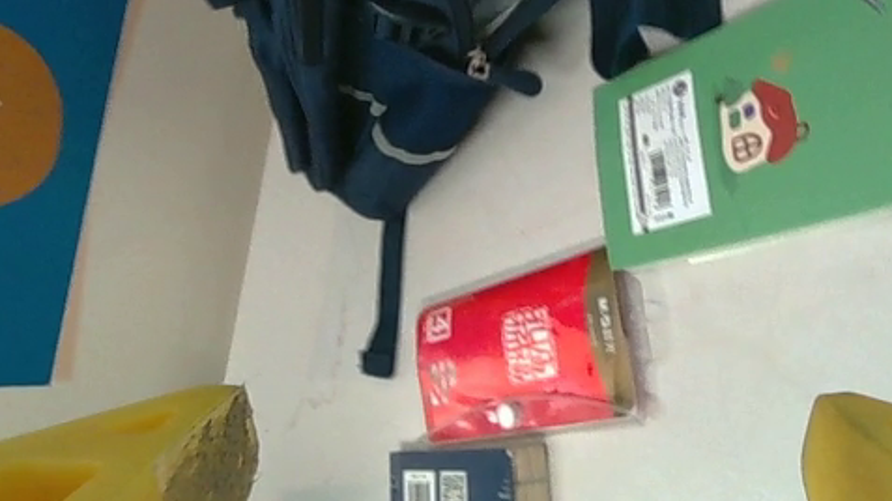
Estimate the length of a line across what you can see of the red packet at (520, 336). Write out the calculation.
True size ≈ 7.4 cm
Edges: (511, 281), (535, 428)
Size in pixels = sqrt((535 - 511)^2 + (428 - 281)^2) = 149 px
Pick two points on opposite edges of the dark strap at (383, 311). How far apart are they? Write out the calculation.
True size ≈ 10.3 cm
Edges: (376, 376), (394, 218)
Size in pixels = sqrt((394 - 376)^2 + (376 - 218)^2) = 159 px
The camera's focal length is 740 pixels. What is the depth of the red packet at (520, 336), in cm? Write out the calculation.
Depth = focal length * true size / size in pixels = 740 * 7.4 / 149 = 36.8 cm
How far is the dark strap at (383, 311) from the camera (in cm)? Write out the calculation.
Depth = focal length * true size / size in pixels = 740 * 10.3 / 159 = 47.9 cm
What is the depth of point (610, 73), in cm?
35.3
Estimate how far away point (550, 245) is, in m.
0.381
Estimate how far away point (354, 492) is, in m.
0.481
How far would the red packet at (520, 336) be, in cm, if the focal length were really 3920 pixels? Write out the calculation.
Depth = focal length * true size / size in pixels = 3920 * 7.4 / 149 = 194.7 cm
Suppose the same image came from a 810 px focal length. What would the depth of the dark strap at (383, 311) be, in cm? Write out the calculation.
Depth = focal length * true size / size in pixels = 810 * 10.3 / 159 = 52.5 cm
